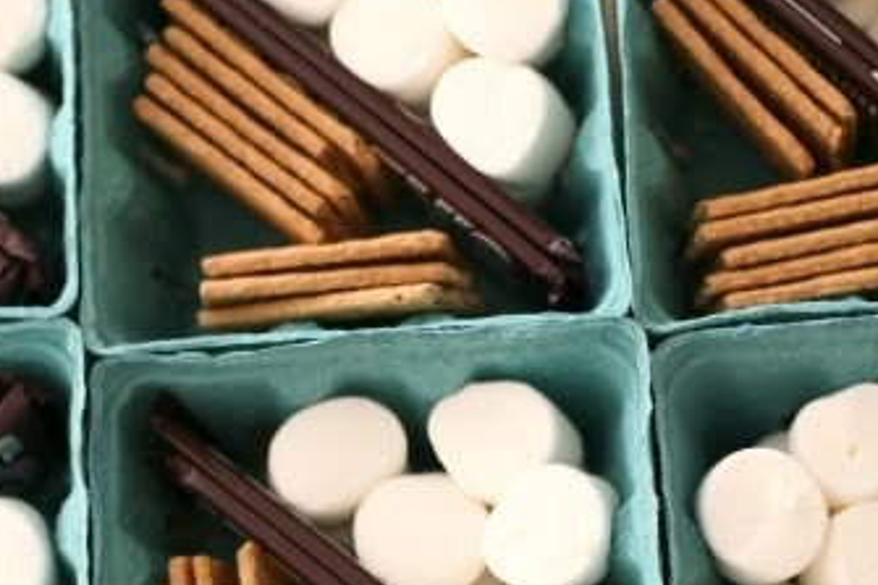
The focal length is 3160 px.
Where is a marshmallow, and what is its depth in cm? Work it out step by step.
Pixel: (499, 436)
Edge pixels: (428, 436), (577, 434)
Span in the image = sqrt((577 - 428)^2 + (436 - 434)^2) = 149 px
True span ≈ 3.6 cm
Depth = focal length * true span / span in the image = 3160 * 3.6 / 149 = 76.3 cm
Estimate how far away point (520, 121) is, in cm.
77.8
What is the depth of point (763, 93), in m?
0.784
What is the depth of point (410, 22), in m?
0.791
